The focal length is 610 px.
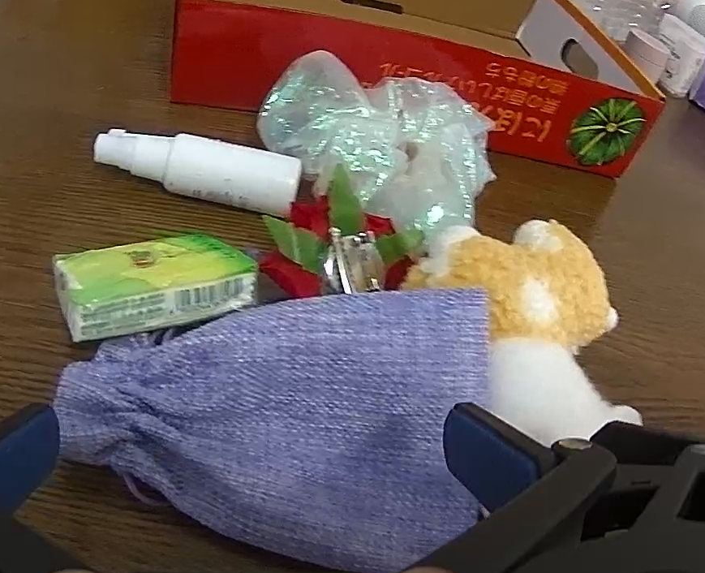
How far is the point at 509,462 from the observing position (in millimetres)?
115

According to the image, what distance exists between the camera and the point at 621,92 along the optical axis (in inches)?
14.12

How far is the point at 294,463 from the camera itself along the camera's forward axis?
18.4cm

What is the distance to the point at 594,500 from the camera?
8.7 cm

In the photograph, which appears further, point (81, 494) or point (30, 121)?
point (30, 121)

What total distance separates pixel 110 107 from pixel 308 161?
13.4 centimetres

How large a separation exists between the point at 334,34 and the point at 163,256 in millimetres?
172

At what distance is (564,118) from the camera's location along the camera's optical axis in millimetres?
371

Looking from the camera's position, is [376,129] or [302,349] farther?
[376,129]

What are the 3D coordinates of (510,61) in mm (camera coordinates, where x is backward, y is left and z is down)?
(-335, -98, -131)

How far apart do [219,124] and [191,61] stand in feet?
0.13

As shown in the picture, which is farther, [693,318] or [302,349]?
[693,318]

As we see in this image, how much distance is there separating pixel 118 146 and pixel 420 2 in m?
0.38

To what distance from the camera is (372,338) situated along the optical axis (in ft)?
0.60

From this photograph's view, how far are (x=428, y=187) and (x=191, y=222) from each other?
108 mm

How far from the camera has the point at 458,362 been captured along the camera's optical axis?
0.19 metres

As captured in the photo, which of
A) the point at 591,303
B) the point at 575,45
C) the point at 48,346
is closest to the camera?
the point at 48,346

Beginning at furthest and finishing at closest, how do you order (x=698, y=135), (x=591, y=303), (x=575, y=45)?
1. (x=698, y=135)
2. (x=575, y=45)
3. (x=591, y=303)

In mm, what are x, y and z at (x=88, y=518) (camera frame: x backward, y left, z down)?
(-168, 80, 74)

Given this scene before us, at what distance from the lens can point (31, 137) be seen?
11.05 inches

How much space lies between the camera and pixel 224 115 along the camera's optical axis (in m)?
0.34

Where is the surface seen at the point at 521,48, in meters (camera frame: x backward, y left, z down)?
(-0.552, -0.174, -0.230)

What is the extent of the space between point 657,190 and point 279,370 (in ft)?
1.25
